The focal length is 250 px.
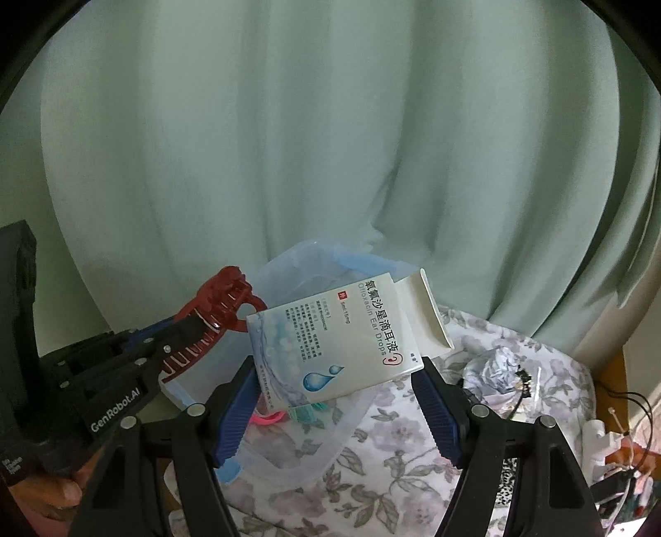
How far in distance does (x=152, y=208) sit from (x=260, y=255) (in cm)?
22.3

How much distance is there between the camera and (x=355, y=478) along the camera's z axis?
25.3cm

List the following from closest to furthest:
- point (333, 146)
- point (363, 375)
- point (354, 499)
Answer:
point (363, 375) → point (354, 499) → point (333, 146)

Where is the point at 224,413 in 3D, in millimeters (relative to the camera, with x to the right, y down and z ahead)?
(-37, 41, 71)

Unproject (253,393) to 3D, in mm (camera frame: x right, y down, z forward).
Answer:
(-33, 43, 95)

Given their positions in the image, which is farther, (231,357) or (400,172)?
(400,172)

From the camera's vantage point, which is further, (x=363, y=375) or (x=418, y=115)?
(x=418, y=115)

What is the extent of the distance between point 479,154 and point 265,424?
1.585 ft

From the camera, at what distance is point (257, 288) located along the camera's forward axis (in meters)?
0.331

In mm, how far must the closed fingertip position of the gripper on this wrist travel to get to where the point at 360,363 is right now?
32

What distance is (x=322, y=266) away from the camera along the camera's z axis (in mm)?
400

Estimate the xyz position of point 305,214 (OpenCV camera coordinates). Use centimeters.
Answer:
(-5.3, -13.5, 44.8)

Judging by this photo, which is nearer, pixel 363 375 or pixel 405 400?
pixel 363 375

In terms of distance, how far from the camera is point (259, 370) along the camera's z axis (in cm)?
10.0

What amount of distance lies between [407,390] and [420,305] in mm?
289

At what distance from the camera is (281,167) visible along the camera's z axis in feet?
1.306

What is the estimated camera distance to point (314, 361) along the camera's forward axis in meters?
0.101

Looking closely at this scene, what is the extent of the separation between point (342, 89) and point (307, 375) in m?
0.390

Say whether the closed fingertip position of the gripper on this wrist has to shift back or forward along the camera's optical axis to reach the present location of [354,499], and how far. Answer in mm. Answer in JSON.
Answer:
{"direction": "forward", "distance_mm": 99}

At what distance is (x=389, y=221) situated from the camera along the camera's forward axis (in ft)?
1.493

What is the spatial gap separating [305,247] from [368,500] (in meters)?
0.366

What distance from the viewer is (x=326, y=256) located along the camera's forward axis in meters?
0.388

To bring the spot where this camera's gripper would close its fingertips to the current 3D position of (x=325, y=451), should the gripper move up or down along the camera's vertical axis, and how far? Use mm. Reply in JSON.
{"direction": "down", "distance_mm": 78}

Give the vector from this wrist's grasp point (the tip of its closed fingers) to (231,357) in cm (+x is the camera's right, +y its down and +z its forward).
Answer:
(-13.5, 5.3, 17.4)

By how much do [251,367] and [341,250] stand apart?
0.977 feet

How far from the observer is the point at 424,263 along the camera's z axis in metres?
0.458

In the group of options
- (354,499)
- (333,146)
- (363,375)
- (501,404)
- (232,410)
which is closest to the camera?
(232,410)
